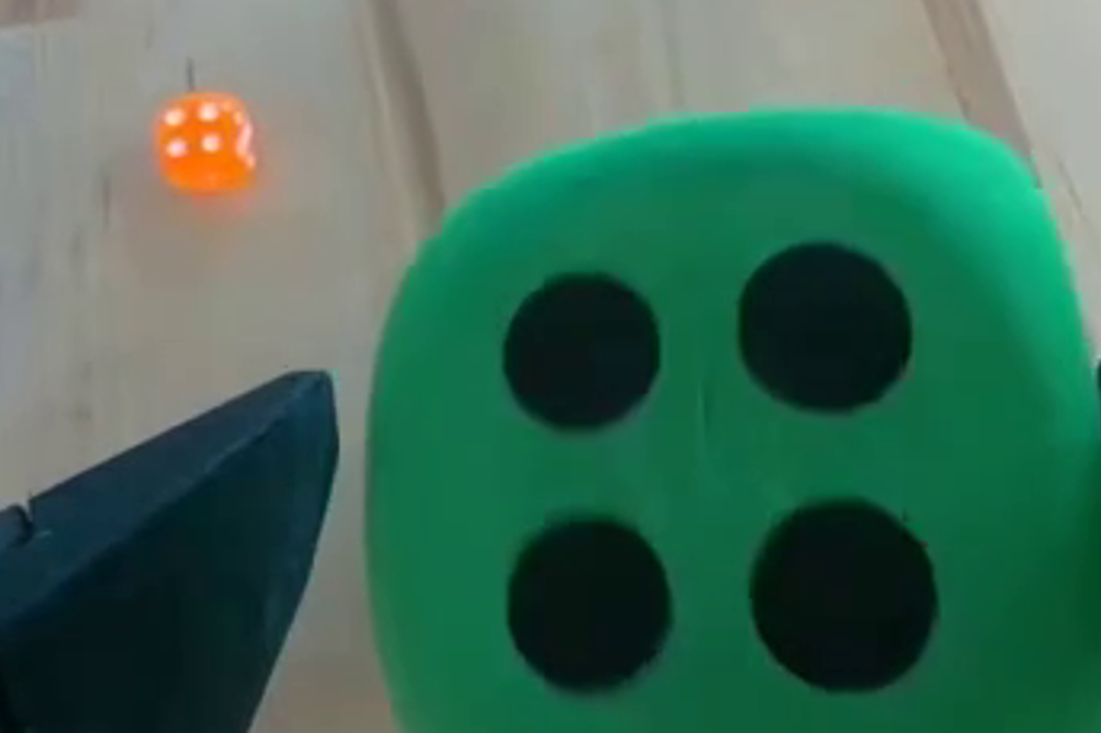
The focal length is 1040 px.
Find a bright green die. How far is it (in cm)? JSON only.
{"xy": [750, 590], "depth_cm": 10.4}
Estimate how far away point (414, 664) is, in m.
0.105
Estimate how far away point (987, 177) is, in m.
0.113
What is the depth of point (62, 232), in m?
0.193
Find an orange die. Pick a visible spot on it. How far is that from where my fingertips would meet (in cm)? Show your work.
Where the fingertips would meet: pixel (743, 422), depth ≈ 10.9 cm
Orange die: pixel (203, 123), depth ≈ 18.6 cm
Ahead = object depth - fingertip depth = 18.6 - 10.9 = 7.7 cm
Right of the fingertips ≈ -8.9 cm
Down from the fingertips ≈ -4.0 cm
Distance = sqrt(ahead^2 + right^2 + down^2) = sqrt(7.7^2 + (-8.9)^2 + (-4.0)^2) = 12.4 cm
